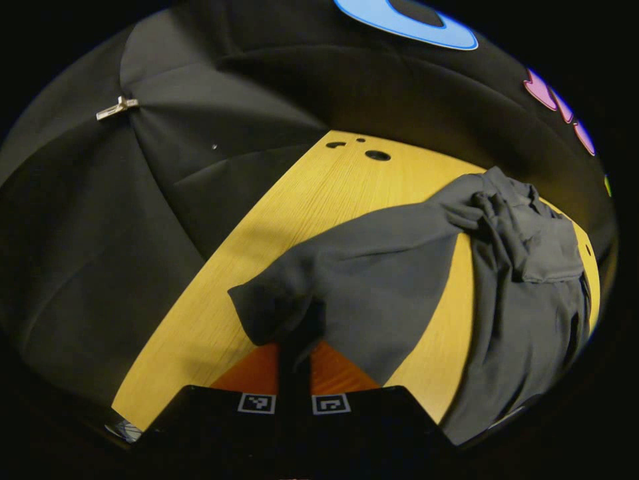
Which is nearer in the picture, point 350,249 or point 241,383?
point 241,383

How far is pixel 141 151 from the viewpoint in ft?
1.017

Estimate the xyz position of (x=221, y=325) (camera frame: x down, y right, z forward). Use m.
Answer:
(0.082, -0.081, 0.153)

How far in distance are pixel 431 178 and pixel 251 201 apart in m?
0.472

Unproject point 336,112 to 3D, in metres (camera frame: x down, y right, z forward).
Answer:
(-0.349, 0.051, 0.430)

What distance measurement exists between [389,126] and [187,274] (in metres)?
0.691

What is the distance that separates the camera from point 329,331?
0.498 feet

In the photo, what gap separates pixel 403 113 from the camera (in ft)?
1.214

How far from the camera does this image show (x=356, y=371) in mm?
91

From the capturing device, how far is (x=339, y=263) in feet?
0.647

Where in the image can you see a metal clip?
(116, 108)

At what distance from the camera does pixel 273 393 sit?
0.226 feet

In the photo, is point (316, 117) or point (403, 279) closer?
point (403, 279)

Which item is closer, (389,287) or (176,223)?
(389,287)

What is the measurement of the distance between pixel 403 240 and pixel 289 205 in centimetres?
15.3

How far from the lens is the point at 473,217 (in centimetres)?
24.3

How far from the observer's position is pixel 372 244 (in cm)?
21.4

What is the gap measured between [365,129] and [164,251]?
61.8cm
